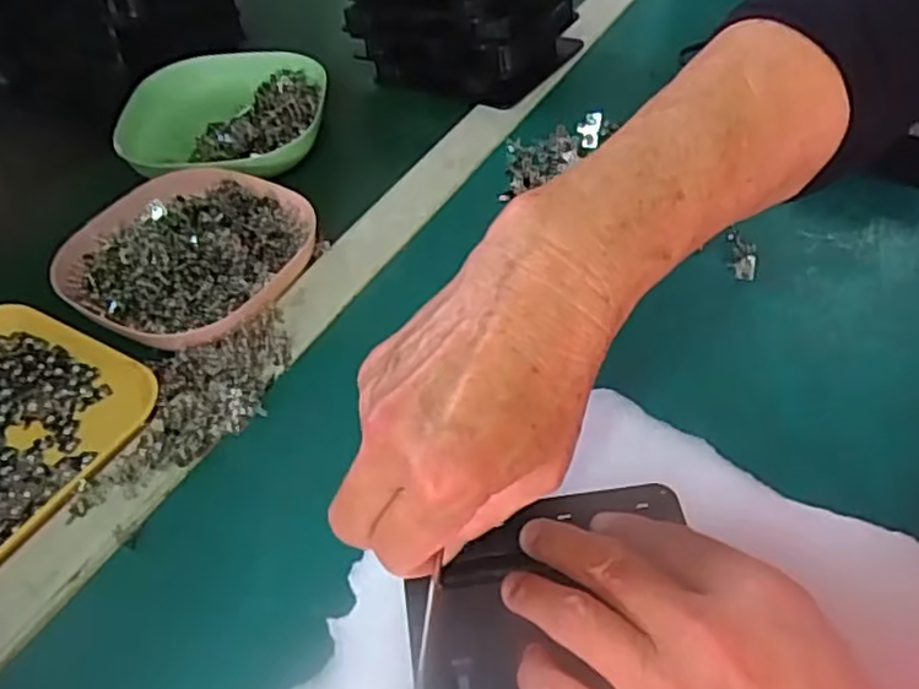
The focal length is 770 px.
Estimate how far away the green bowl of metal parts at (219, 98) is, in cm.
55.9
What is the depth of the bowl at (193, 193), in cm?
45.3
